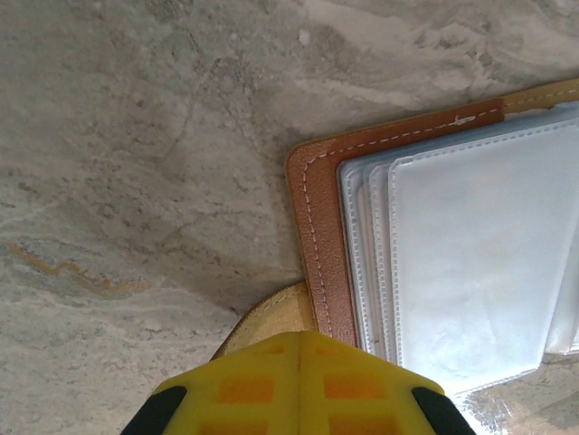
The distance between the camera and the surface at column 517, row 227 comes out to 9.7 cm.
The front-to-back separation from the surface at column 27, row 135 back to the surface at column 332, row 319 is 3.6 cm.
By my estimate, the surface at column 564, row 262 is 10.8 cm from the camera.
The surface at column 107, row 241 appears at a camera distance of 8.8 cm.
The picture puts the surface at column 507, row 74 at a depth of 9.0 cm.
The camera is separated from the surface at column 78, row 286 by 9.2 cm.
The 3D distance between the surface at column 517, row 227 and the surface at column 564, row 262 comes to 2.6 cm.
